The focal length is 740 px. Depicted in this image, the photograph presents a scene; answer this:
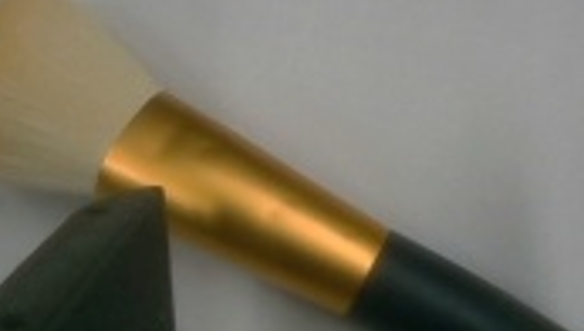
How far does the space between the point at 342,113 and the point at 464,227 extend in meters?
0.032

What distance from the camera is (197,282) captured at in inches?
5.25

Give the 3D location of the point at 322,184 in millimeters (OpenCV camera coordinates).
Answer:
(6, 4, 138)

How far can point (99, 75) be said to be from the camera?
0.406 ft

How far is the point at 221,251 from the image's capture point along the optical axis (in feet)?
0.403

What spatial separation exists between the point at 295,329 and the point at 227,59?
0.053m

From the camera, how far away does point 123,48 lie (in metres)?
0.133

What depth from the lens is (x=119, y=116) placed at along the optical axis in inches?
4.77

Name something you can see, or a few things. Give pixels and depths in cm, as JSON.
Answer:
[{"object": "makeup brush", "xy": [315, 234], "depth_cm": 11.9}]

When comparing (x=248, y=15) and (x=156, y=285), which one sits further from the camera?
(x=248, y=15)

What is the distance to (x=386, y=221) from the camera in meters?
0.136

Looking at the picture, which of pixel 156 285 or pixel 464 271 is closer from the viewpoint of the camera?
pixel 156 285

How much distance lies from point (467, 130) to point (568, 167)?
0.021m

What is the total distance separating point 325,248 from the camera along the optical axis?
0.389 ft

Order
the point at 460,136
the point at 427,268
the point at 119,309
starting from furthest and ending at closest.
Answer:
the point at 460,136, the point at 427,268, the point at 119,309

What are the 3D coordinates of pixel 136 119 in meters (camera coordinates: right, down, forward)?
(-0.025, -0.007, 0.122)

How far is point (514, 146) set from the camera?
0.139 meters

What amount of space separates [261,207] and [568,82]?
0.068m
